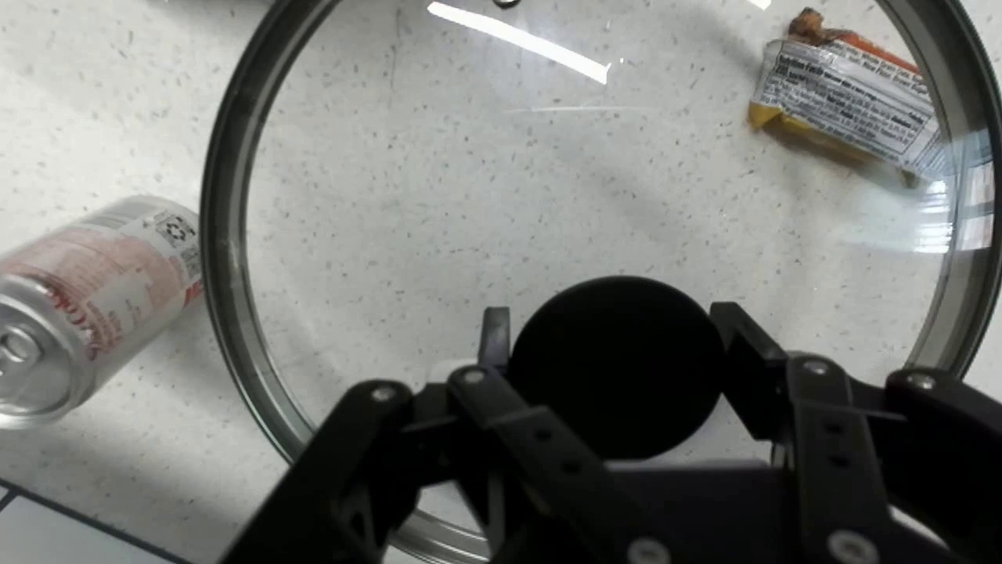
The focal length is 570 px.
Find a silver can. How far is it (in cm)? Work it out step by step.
Location: (109, 291)
Edge pixels: (54, 229), (120, 367)
Apparent size = sqrt((120 - 54)^2 + (367 - 229)^2) = 153 px
Actual size: about 5.9 cm
Depth = focal length * actual size / apparent size = 570 * 5.9 / 153 = 22.0 cm
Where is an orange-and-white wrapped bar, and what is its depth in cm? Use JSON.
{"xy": [853, 98], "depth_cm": 23.5}
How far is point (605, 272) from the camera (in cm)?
29.2
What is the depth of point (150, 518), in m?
0.351
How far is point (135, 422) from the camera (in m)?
0.322
